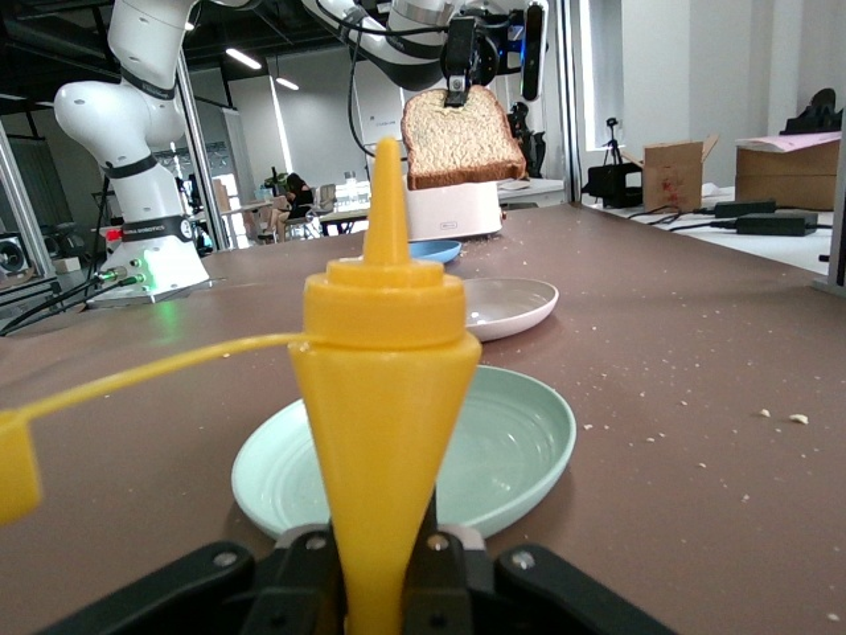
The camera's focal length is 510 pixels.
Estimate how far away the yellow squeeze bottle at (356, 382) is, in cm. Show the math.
Actual span ≈ 3.8 cm
Endpoints: (293, 364), (458, 412)
Span in pixels = √((458 - 293)² + (412 - 364)²) = 172 px
Distance = focal length × actual span / span in pixels = 510 × 3.8 / 172 = 11.3 cm
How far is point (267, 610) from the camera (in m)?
0.089
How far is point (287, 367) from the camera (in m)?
0.522
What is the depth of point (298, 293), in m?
0.870
